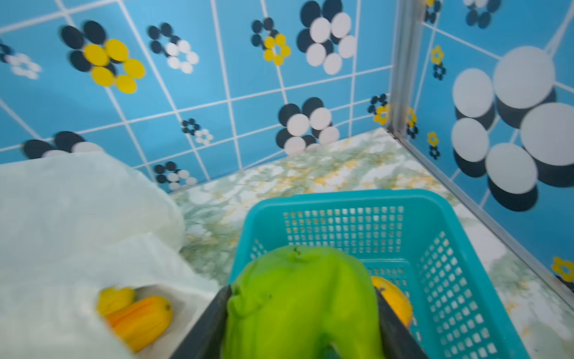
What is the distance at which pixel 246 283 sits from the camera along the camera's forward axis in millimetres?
84

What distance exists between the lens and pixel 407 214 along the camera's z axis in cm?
30.9

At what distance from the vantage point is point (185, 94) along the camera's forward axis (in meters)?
0.461

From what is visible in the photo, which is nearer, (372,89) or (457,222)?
(457,222)

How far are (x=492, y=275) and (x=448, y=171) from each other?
0.232m

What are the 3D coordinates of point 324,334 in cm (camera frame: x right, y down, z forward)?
(1.2, 4.4, 7.3)

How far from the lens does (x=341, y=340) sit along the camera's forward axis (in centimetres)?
7.1

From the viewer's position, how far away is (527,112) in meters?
0.311

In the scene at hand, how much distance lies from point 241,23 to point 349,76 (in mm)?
246

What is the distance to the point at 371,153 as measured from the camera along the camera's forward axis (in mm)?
514

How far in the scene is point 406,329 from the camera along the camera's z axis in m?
0.072

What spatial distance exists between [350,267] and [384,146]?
492mm

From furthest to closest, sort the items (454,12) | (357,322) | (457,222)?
(454,12), (457,222), (357,322)

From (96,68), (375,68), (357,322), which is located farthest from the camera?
(375,68)

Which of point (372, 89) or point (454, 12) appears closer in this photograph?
point (454, 12)

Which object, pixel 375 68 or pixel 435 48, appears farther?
pixel 375 68

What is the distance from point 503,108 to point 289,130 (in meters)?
0.387

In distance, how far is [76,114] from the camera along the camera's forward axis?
1.458ft

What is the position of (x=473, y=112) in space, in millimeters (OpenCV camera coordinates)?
(323, -109, 390)

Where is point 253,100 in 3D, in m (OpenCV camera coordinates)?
(-0.069, -0.160, 0.497)

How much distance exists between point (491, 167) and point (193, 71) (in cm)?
55.7

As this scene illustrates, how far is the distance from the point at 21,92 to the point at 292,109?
48.3cm

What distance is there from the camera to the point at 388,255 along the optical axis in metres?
0.350
